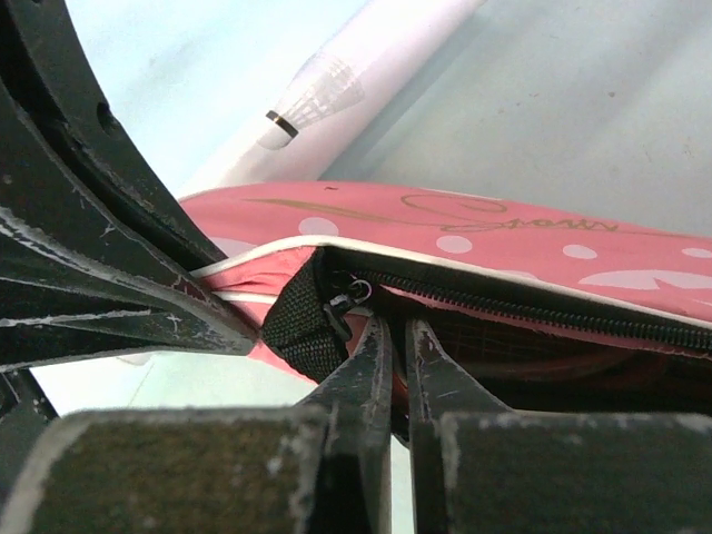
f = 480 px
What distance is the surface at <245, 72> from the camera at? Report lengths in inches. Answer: 17.4 inches.
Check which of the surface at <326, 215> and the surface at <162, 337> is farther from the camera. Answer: The surface at <326, 215>.
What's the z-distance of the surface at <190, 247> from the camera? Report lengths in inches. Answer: 5.7 inches.
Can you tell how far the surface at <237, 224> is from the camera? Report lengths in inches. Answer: 9.8 inches.
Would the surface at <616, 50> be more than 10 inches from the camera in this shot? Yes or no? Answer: Yes.
